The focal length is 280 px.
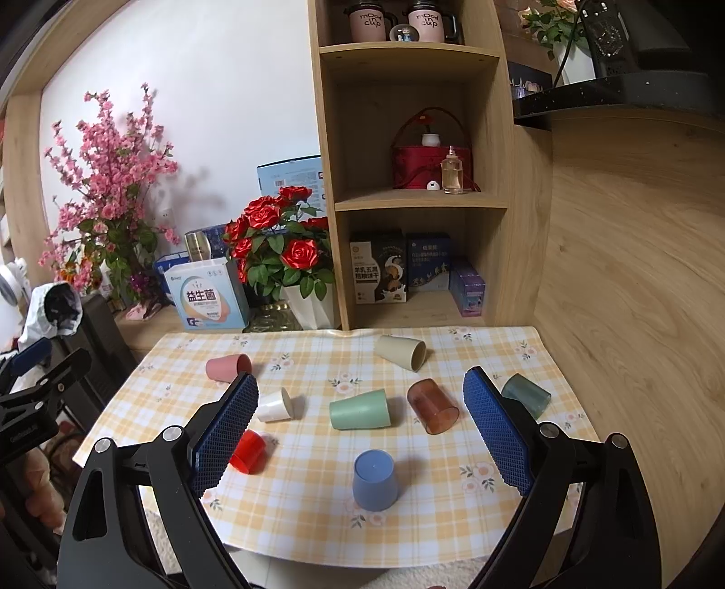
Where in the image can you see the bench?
(453, 534)

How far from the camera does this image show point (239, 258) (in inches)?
23.53

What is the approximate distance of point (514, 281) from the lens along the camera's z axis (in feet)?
2.139

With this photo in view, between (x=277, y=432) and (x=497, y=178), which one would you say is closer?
(x=277, y=432)

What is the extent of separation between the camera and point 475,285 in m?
0.772

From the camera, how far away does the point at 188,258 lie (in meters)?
0.973

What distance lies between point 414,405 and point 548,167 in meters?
0.620

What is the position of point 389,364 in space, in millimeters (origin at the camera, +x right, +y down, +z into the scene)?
(75, 148, 641)

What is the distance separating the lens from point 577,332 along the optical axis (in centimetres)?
47.7

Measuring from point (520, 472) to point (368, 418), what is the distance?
0.427m

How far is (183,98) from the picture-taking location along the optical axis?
28.86 inches

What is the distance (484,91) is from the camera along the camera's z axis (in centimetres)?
52.2

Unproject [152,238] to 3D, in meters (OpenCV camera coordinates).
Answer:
(-0.905, -0.276, 0.971)

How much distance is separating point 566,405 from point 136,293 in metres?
1.600

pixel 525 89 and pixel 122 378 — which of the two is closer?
pixel 525 89

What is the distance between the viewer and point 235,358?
0.589 metres

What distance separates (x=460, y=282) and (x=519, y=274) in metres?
0.213

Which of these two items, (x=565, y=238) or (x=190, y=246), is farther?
(x=190, y=246)

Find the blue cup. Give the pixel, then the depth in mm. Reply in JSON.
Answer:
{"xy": [374, 480], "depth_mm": 300}
